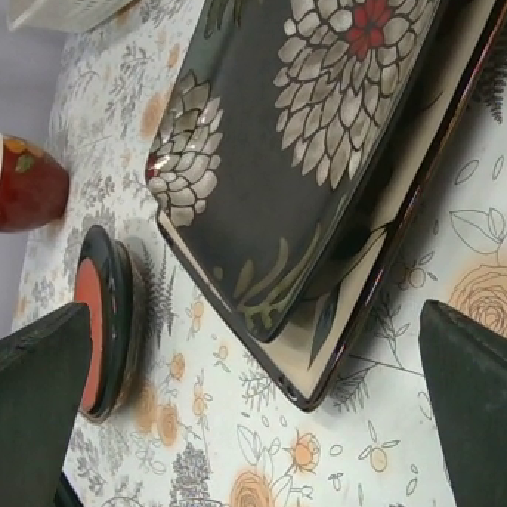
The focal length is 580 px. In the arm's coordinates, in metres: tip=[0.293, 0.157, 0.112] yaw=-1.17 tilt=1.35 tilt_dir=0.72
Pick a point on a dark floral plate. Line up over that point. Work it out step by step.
Dark floral plate: at (300, 359)
Spot straight below the gripper: (488, 346)
Offset right in the image ≈ -0.085 m
Offset up in the image ≈ 0.002 m
Image right, in the arm's axes = (cos(yaw), sin(yaw)) = (cos(-1.17), sin(-1.17)) = (0.390, -0.921)
Image up, in the arm's axes = (-sin(yaw), cos(yaw)) = (0.921, 0.390)
Move = offset right × image right + offset up × image up = -0.085 × (0.390, -0.921) + 0.002 × (0.921, 0.390) = (-0.031, 0.079) m
New position = tip + move = (0.293, 0.157) + (-0.031, 0.079) = (0.262, 0.236) m
Length of the move = √((-0.031)² + 0.079²) = 0.085 m
Already lined up (within 0.02 m)? 0.085 ≥ 0.02, so no
